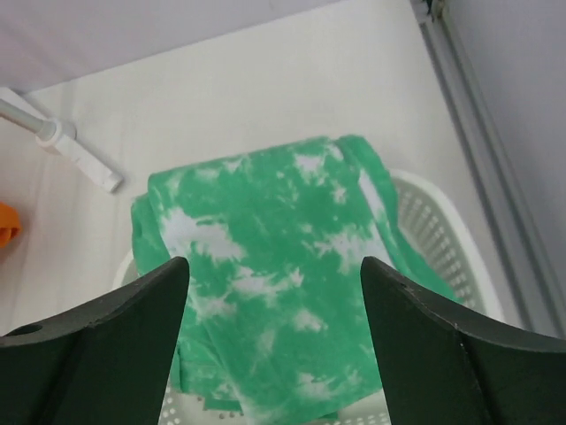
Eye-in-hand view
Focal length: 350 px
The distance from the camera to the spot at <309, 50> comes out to 0.528 m.
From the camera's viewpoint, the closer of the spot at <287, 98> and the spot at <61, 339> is the spot at <61, 339>.
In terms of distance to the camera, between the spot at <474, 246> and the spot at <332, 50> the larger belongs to the spot at <332, 50>.
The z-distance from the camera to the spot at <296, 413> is 0.320 m.
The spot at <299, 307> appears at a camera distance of 0.322 m.
